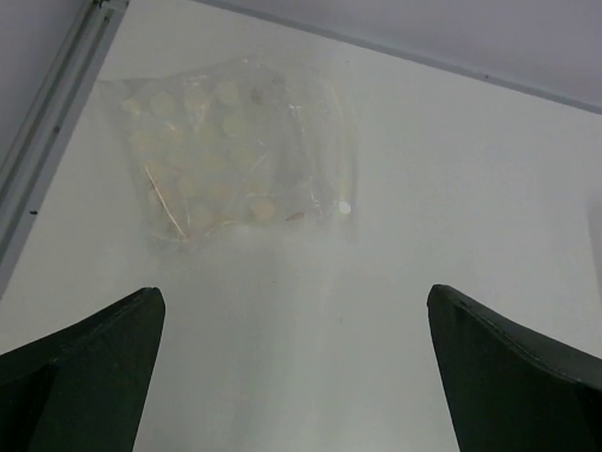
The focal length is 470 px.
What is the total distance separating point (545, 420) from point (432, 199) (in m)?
0.562

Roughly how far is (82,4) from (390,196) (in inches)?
20.47

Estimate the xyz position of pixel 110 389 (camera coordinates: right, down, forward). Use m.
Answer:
(-0.045, 0.038, 0.106)

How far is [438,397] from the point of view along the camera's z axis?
1.662 ft

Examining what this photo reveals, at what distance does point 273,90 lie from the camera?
25.27 inches

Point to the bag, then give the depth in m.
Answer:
(220, 152), 0.582 m

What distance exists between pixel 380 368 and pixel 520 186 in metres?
0.346

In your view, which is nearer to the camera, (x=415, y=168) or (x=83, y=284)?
(x=83, y=284)

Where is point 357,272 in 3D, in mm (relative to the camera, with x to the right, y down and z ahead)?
(67, 56, 551)

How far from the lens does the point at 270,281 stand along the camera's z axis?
523mm

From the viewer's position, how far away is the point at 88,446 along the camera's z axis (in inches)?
3.76

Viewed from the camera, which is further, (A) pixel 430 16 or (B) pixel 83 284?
(A) pixel 430 16

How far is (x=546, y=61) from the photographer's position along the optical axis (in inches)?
28.40

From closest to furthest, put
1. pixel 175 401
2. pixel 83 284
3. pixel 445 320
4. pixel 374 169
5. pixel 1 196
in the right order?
pixel 445 320 → pixel 175 401 → pixel 83 284 → pixel 1 196 → pixel 374 169

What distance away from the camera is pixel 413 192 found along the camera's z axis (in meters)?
0.620

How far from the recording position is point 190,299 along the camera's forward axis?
0.495 metres

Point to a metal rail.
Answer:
(24, 179)

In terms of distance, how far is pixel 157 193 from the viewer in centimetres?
54.0

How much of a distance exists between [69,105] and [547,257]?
651 millimetres
